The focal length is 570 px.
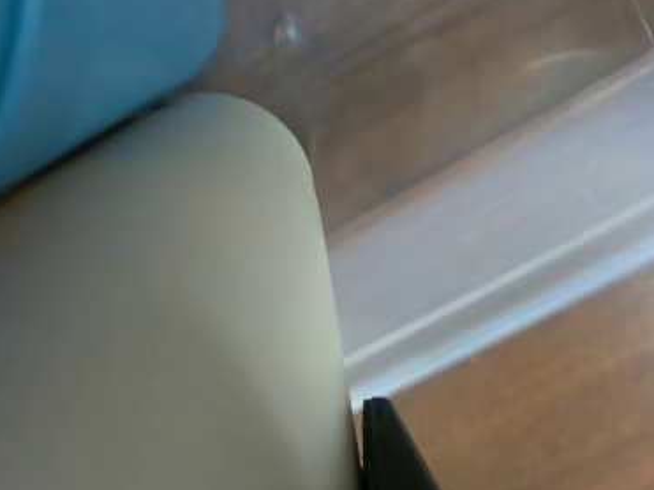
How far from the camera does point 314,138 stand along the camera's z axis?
233 mm

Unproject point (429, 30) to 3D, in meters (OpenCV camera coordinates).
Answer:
(0.040, -0.083, 0.217)

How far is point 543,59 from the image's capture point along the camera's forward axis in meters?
0.22

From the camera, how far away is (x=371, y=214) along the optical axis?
24.3 centimetres

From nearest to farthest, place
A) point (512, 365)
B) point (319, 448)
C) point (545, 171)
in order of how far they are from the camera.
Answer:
point (319, 448) < point (545, 171) < point (512, 365)

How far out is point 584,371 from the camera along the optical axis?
27.0cm

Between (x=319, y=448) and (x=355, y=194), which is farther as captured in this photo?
(x=355, y=194)

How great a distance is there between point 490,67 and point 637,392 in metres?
0.18

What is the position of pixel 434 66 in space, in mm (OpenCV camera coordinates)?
(43, -71, 222)

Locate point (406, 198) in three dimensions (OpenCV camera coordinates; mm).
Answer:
(34, -20, 240)

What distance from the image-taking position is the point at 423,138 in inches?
9.12

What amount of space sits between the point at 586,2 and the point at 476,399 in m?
0.18

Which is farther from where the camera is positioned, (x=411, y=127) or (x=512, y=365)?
(x=512, y=365)

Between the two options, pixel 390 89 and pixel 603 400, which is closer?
pixel 390 89

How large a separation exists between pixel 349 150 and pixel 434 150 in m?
0.04

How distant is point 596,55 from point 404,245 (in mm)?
109

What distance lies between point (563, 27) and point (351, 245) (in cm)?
12.2

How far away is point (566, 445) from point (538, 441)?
0.01 metres

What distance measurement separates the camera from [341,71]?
0.22m

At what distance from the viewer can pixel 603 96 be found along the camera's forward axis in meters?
0.22

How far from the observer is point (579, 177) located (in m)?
0.23

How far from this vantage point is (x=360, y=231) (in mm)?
246

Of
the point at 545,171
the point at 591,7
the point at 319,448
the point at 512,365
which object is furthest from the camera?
the point at 512,365
